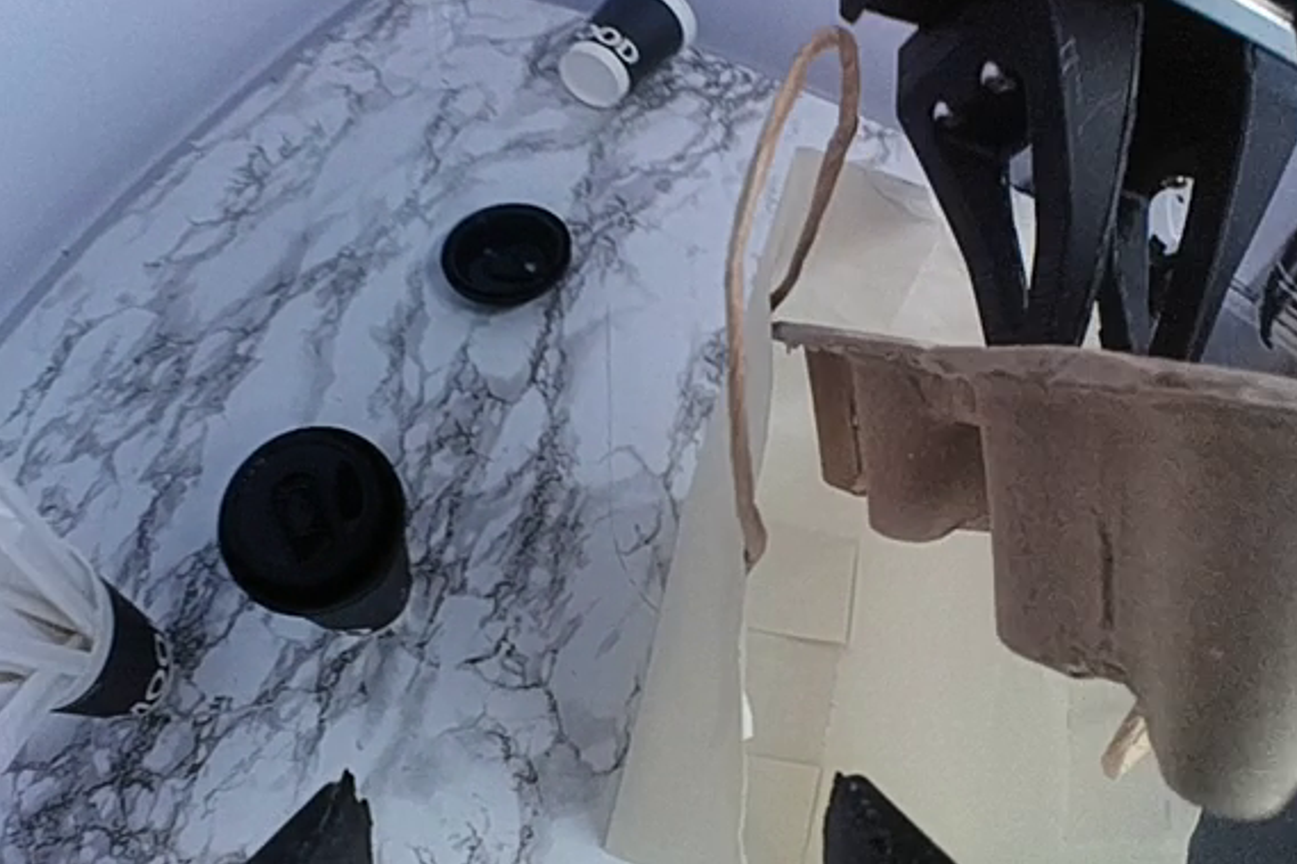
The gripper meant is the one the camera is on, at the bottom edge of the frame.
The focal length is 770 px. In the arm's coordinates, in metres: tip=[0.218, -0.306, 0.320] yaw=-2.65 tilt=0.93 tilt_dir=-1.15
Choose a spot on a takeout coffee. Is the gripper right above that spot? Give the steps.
Takeout coffee: at (313, 527)
Where the gripper would land: (548, 812)
Offset right in the picture: about -0.103 m
Offset up in the picture: about 0.114 m
Picture right, in the arm's axes = (cos(yaw), sin(yaw)) = (cos(-2.65), sin(-2.65)) = (-0.882, -0.472)
Picture up, in the arm's axes = (-sin(yaw), cos(yaw)) = (0.472, -0.882)
Move = offset right * picture right + offset up * picture up = -0.103 * (-0.882, -0.472) + 0.114 * (0.472, -0.882) = (0.145, -0.052) m
Goal = tip + move = (0.218, -0.306) + (0.145, -0.052) = (0.363, -0.358) m
Distance to move = sqrt(0.145^2 + (-0.052)^2) = 0.154 m
Lined up (within 0.02 m)? 0.154 >= 0.02, so no
